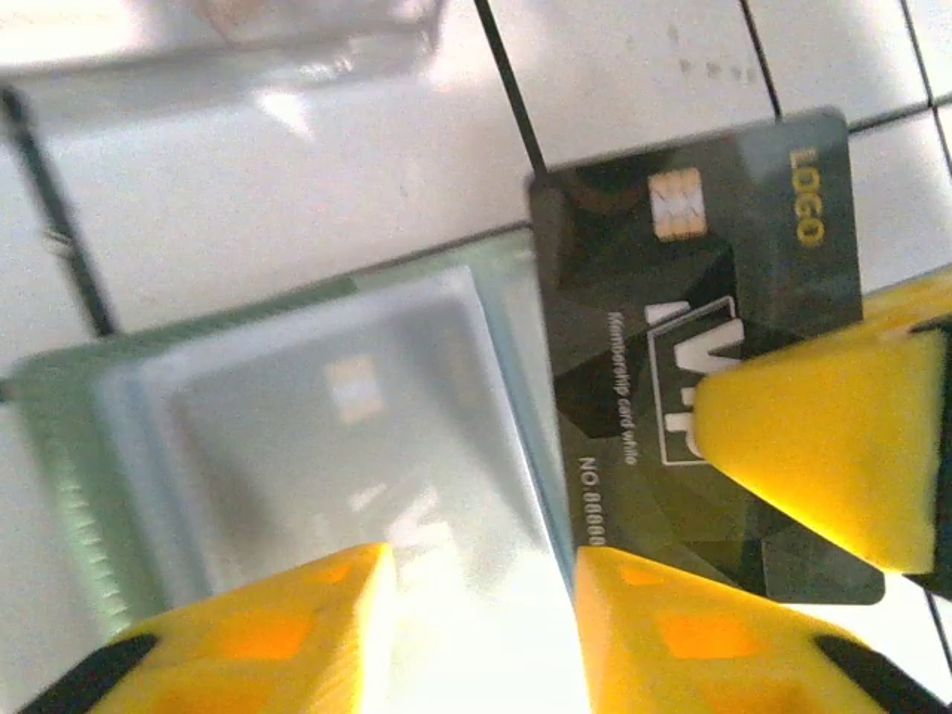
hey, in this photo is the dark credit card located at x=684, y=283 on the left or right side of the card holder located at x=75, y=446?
right

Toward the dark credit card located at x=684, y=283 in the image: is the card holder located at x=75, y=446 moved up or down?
up

